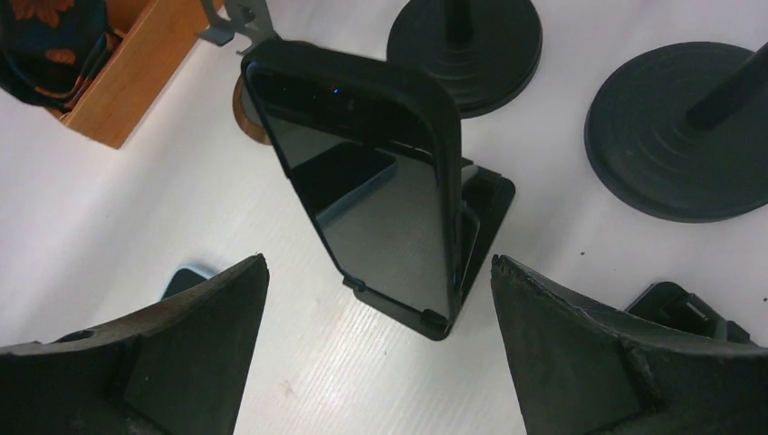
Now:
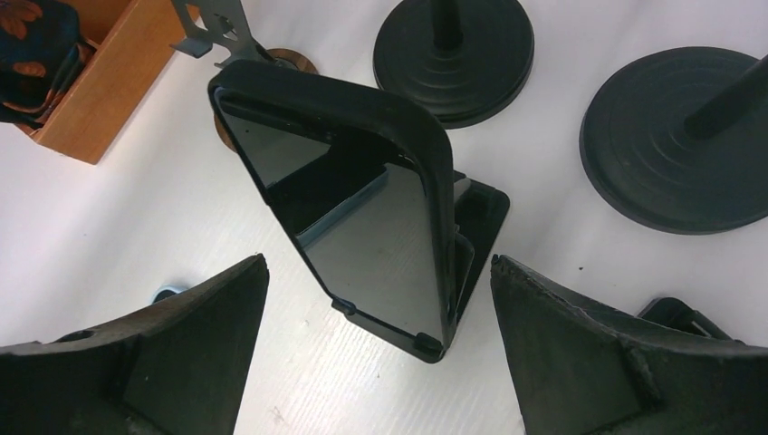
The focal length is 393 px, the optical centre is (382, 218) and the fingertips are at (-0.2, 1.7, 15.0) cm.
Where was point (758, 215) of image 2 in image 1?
[757, 203]
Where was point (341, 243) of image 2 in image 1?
[356, 224]
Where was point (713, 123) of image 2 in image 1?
[711, 113]
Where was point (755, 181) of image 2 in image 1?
[755, 171]
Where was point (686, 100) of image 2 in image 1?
[687, 92]
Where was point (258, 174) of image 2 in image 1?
[283, 151]
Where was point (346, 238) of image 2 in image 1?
[361, 220]
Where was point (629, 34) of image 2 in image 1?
[635, 32]
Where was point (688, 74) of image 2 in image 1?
[689, 68]
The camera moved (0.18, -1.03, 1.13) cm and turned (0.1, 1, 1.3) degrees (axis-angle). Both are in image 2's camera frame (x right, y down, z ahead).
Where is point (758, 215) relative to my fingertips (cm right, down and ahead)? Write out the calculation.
In image 1: (757, 203)
Lens distortion: small
Without the rotation = (757, 203) rotated by (-0.1, -1, -1.3) degrees = (744, 196)
Shift in y = 196 - 215 = -19 px
Pixels from centre = 196 - 218 = -22 px
Depth = (focal length × move down - pixels from centre × move ahead) / shift = (393 × (-1.03) - (-22) × 1.13) / (-19) = (-404.79 - (-24.86)) / (-19) = -379.93 / (-19) = 20.0 cm
Right of the camera ≈ 19.4 cm
Down from the camera ≈ -0.2 cm
From the fingertips = (right, down, depth) - fingertips = (19.4, -0.2, 20.0) - (-0.2, 1.7, 15.0) = (19.6, -1.9, 5.0) cm
Between the fingers? no
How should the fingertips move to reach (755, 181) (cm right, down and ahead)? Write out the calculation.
In image 1: (755, 171)
Lens distortion: small
Without the rotation = (755, 171) rotated by (-0.1, -1, -1.3) degrees = (741, 164)
Shift in y = 164 - 181 = -17 px
Pixels from centre = 164 - 218 = -54 px
Depth = (focal length × move down - pixels from centre × move ahead) / shift = (393 × (-1.03) - (-54) × 1.13) / (-17) = (-404.79 - (-61.02)) / (-17) = -343.77 / (-17) = 20.2 cm
Right of the camera ≈ 19.4 cm
Down from the camera ≈ -1.9 cm
From the fingertips = (right, down, depth) - fingertips = (19.4, -1.9, 20.2) - (-0.2, 1.7, 15.0) = (19.6, -3.6, 5.2) cm
Between the fingers? no
